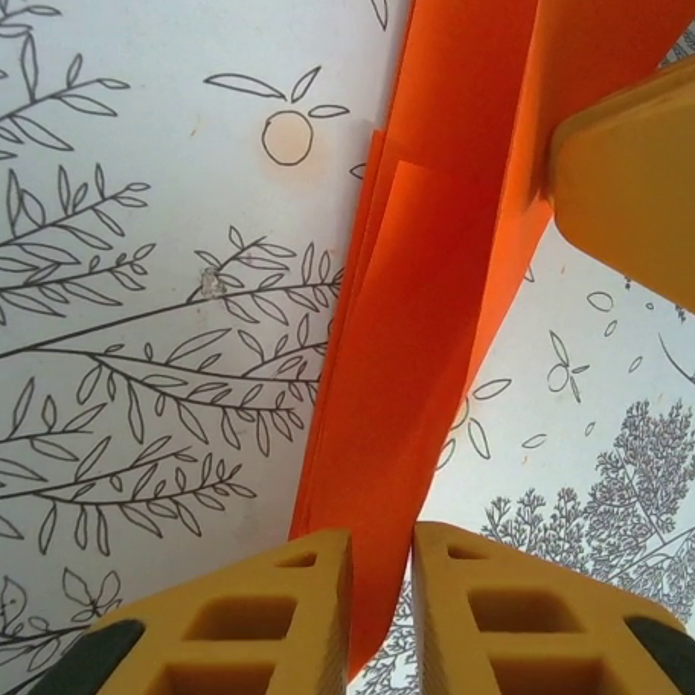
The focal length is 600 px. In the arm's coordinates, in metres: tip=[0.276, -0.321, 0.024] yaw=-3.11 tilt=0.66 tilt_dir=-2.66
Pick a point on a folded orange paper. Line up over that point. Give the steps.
Folded orange paper: at (438, 270)
Going straight down, the gripper lands at: (349, 529)
Gap right in the picture ≈ 0.019 m
Gap up in the picture ≈ 0.043 m
Picture right, in the arm's axes = (cos(yaw), sin(yaw)) = (cos(-3.11), sin(-3.11)) = (-1.000, -0.032)
Picture up, in the arm's axes = (-sin(yaw), cos(yaw)) = (0.032, -1.000)
Move = gap right × picture right + gap up × picture up = 0.019 × (-1.000, -0.032) + 0.043 × (0.032, -1.000) = (-0.018, -0.044) m
Target = tip + move = (0.276, -0.321) + (-0.018, -0.044) = (0.258, -0.365) m
Distance to move = √((-0.018)² + (-0.044)²) = 0.048 m
Already lined up (within 0.02 m)? 0.048 ≥ 0.02, so no
